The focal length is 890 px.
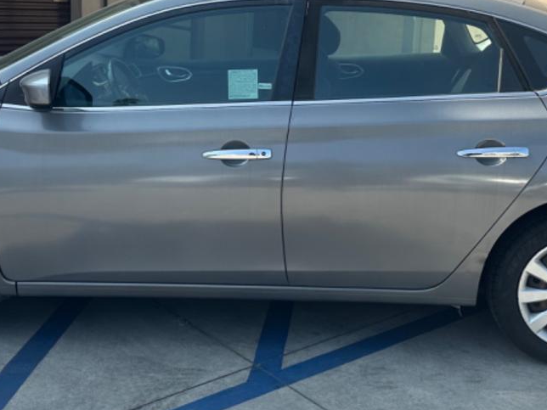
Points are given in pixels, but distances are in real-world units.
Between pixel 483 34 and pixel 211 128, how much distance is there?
129 centimetres

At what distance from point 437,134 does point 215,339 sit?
1447mm

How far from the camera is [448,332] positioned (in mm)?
4459

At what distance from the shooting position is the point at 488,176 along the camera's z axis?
381 cm

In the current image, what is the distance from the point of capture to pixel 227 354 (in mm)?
4156

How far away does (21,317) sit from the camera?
4.52 metres

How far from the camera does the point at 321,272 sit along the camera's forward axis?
3.98m

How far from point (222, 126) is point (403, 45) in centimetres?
94

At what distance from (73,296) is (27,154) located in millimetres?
830

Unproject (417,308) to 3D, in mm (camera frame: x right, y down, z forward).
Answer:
(766, 546, 4772)

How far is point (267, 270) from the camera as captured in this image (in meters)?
3.98

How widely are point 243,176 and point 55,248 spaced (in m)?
0.90

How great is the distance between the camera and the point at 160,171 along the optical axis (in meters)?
3.85

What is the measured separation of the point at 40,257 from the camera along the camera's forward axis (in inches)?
157

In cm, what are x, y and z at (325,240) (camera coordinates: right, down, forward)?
(23, 15, 392)

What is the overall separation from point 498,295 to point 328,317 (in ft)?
3.16

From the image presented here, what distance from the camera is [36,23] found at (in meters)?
11.6

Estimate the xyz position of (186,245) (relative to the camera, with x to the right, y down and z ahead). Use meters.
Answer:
(-0.38, 0.17, 3.93)
